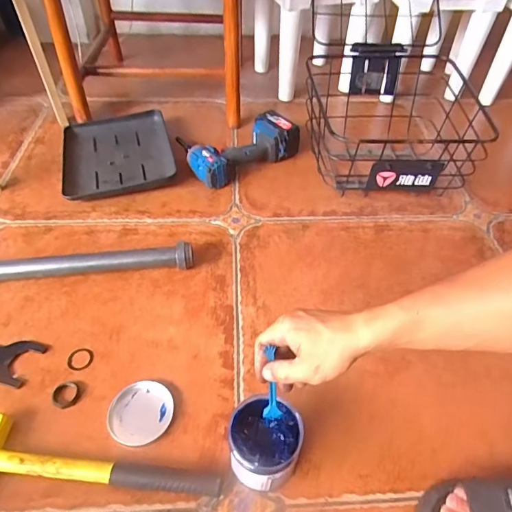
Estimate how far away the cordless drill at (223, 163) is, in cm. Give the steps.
Edges: (187, 164), (299, 132)
True size: about 26.4 cm
Size in the image = sqrt((299 - 187)^2 + (164 - 132)^2) = 116 px
Focal length: about 410 px
Distance = focal length * true size / size in the image = 410 * 26.4 / 116 = 93.3 cm
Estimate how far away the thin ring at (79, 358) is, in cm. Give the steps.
Edges: (67, 359), (93, 359)
True size: about 4.0 cm
Size in the image = 93 - 67 = 26 px
Distance = focal length * true size / size in the image = 410 * 4.0 / 26 = 63.1 cm
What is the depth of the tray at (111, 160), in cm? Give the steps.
Edges: (62, 167), (171, 147)
True size: about 25.4 cm
Size in the image = sqrt((171 - 62)^2 + (167 - 147)^2) = 111 px
Distance = focal length * true size / size in the image = 410 * 25.4 / 111 = 93.8 cm
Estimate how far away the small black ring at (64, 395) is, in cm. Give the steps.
Edges: (51, 395), (80, 395)
True size: about 4.0 cm
Size in the image = 80 - 51 = 29 px
Distance = focal length * true size / size in the image = 410 * 4.0 / 29 = 56.6 cm
